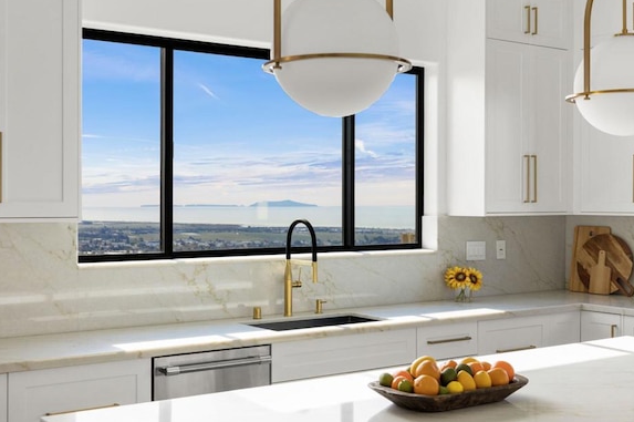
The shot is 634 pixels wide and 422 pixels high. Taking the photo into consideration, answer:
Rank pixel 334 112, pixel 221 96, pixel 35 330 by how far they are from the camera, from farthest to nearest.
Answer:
pixel 221 96 > pixel 35 330 > pixel 334 112

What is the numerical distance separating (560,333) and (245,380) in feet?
6.27

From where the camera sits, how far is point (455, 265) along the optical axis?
4731 mm

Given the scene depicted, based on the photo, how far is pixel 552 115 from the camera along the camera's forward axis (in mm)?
4731

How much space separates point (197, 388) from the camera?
10.4 feet

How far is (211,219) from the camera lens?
405 centimetres

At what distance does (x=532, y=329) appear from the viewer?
14.0ft

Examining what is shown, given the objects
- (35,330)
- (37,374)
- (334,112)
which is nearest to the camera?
(334,112)

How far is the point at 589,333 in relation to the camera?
14.5 ft

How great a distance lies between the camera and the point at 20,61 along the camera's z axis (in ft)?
10.1

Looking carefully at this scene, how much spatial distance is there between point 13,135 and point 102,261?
82 cm

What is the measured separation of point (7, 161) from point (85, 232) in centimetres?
71

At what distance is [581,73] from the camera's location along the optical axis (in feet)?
7.25

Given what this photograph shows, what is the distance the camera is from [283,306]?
4068mm

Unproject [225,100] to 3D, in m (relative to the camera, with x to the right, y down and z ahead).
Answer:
(-0.45, -0.55, 4.11)

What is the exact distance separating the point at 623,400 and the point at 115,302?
219 cm

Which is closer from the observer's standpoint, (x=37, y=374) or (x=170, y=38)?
(x=37, y=374)

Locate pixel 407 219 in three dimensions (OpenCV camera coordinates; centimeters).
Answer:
(52, 5, 474)

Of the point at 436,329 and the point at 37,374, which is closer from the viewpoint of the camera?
the point at 37,374

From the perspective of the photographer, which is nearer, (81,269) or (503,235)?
(81,269)

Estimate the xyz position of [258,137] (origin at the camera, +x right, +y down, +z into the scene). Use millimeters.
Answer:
(-298, -371, 4209)

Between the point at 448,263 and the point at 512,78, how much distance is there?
1.08m

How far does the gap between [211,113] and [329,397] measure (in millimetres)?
2132
